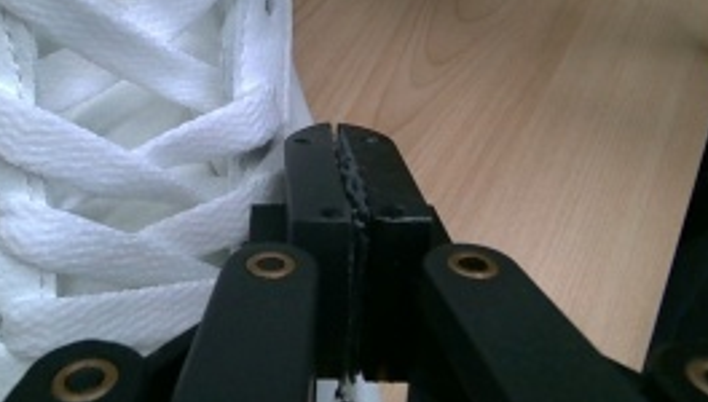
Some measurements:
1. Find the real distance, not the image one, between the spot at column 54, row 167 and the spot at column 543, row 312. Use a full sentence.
The vector from the spot at column 54, row 167 to the spot at column 543, row 312 has a length of 8.2 centimetres.
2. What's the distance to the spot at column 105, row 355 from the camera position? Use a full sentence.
The camera sees the spot at column 105, row 355 at a depth of 5.9 centimetres.
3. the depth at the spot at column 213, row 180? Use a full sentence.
In this image, the depth of the spot at column 213, row 180 is roughly 11.1 centimetres.
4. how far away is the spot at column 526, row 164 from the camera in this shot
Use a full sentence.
The spot at column 526, row 164 is at a depth of 23.4 centimetres.
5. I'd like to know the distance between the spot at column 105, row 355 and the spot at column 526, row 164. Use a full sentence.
The estimated distance from the spot at column 526, row 164 to the spot at column 105, row 355 is 20.0 centimetres.
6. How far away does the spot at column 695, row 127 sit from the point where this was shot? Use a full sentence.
Judging by eye, the spot at column 695, row 127 is 29.3 centimetres from the camera.
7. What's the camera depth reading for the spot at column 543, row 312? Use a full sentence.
From the viewpoint of this photo, the spot at column 543, row 312 is 6.6 centimetres away.
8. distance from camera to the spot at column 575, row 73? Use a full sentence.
The estimated depth of the spot at column 575, row 73 from the camera is 26.5 centimetres.
